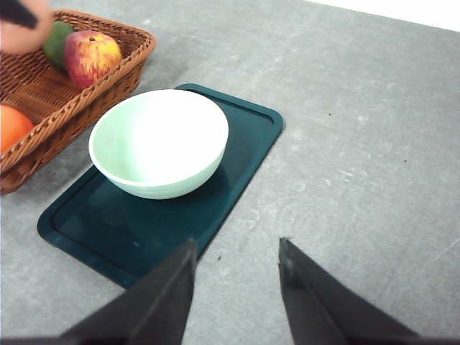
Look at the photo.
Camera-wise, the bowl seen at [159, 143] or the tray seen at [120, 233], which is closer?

The tray

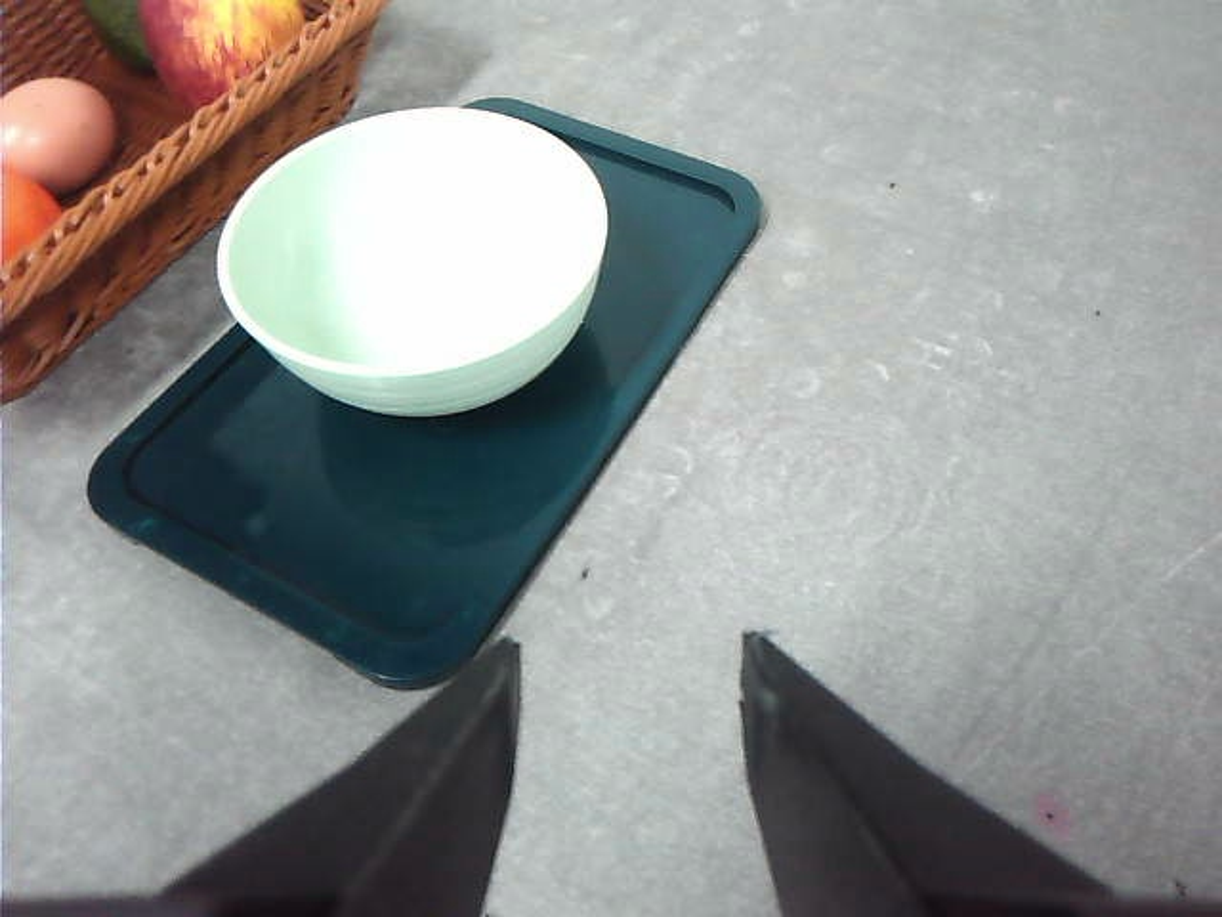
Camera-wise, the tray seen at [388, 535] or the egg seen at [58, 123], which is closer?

The tray

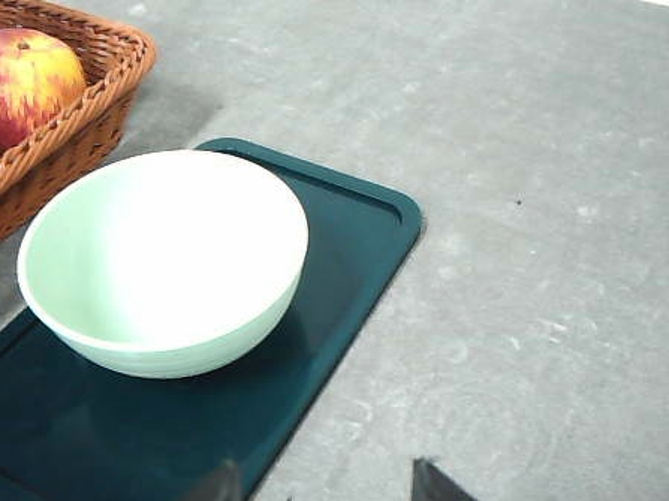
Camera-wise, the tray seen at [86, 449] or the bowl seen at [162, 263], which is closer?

The tray

